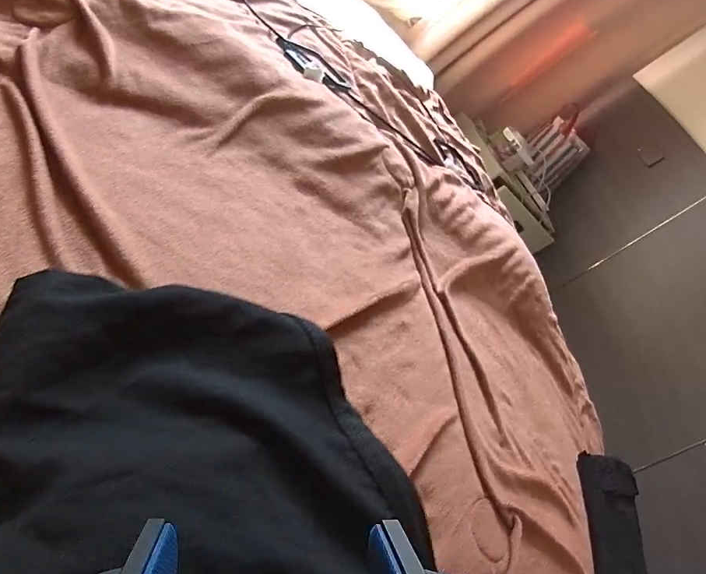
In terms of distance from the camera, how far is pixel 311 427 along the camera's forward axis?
0.182 metres

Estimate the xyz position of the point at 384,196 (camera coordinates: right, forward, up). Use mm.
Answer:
(34, 480, 92)

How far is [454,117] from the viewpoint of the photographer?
1.615 metres

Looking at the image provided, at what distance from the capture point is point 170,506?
13.2cm

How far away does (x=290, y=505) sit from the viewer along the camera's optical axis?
15.9 cm

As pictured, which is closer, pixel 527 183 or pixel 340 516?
pixel 340 516

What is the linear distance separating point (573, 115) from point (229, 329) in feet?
6.019

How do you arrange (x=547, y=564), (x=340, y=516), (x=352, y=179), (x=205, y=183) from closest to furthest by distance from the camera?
(x=340, y=516)
(x=205, y=183)
(x=547, y=564)
(x=352, y=179)

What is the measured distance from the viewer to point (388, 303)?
37.0 cm

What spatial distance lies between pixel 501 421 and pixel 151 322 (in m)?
0.327

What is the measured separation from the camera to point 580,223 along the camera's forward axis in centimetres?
162.1

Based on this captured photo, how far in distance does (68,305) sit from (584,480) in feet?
1.856

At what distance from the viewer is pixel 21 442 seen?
0.117 meters

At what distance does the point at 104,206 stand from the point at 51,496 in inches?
5.96

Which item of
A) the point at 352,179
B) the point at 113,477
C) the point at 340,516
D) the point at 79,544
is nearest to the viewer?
the point at 79,544

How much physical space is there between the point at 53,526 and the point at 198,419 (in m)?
0.067

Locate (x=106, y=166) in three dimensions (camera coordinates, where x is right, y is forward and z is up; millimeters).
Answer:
(-135, 243, 76)

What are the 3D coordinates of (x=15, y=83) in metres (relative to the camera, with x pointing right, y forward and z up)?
(-0.202, 0.235, 0.148)

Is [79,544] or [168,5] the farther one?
[168,5]

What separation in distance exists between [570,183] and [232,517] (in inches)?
73.16

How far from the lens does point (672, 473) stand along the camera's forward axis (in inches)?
44.34

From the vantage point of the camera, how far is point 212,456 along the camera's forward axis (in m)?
0.154

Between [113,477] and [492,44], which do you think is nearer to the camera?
[113,477]
